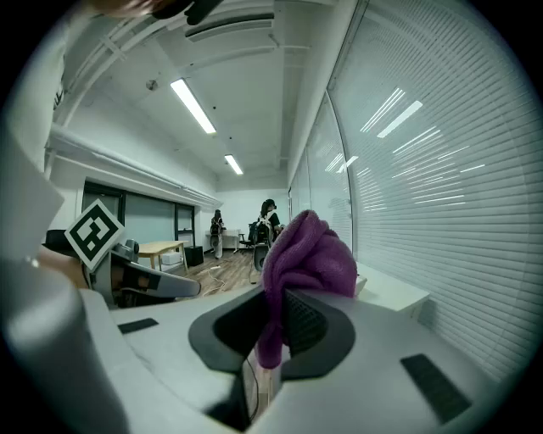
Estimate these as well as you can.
the cloth at (305, 259) distance from the point at (305, 173) (feet):
7.8
estimated depth of the point at (313, 254) (feet):
0.3
the cloth at (305, 259) depth from viewpoint (feet):
0.3
